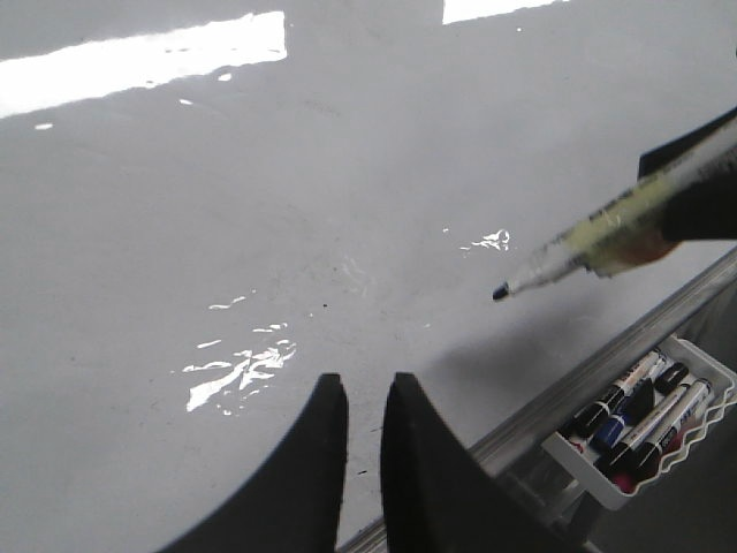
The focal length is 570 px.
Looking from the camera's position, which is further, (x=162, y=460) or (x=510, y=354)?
(x=510, y=354)

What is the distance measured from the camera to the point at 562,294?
0.349m

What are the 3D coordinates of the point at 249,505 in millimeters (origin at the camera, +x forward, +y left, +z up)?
(69, 14, -30)

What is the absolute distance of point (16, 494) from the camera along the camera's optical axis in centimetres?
19.7

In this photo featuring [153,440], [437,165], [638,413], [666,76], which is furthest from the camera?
[638,413]

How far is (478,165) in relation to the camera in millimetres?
330

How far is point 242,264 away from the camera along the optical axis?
0.250 meters

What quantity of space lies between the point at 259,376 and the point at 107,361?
0.060 metres

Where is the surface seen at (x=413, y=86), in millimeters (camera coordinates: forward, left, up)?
(317, -25, 93)

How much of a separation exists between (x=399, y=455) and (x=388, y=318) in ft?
0.650

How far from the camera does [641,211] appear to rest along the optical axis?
0.212 m

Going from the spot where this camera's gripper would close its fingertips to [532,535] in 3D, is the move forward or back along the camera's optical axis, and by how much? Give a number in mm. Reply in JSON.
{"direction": "back", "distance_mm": 51}

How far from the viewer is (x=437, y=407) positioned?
11.18 inches

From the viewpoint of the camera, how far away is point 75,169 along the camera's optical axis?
0.735 ft

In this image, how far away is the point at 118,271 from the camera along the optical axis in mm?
225

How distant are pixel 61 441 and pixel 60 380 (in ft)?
0.071

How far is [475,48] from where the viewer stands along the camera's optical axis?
345 millimetres

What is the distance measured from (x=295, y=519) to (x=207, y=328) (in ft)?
0.598

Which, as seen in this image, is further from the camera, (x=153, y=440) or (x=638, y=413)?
(x=638, y=413)

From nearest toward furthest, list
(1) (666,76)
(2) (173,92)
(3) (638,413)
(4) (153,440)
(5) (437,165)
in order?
(4) (153,440) < (2) (173,92) < (5) (437,165) < (1) (666,76) < (3) (638,413)

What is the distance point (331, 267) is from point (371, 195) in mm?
45

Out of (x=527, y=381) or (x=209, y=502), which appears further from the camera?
(x=527, y=381)

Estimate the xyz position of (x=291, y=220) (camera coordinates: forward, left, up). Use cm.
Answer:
(26.6, 3.6, 1.5)

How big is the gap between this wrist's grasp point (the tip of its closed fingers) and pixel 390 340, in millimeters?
166

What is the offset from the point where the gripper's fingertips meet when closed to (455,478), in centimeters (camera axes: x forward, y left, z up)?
(-4.0, -1.2, 0.3)

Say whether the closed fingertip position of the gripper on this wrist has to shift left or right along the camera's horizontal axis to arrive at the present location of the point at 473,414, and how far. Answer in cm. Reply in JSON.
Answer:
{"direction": "right", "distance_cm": 5.5}

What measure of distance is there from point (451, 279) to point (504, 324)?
0.043 meters
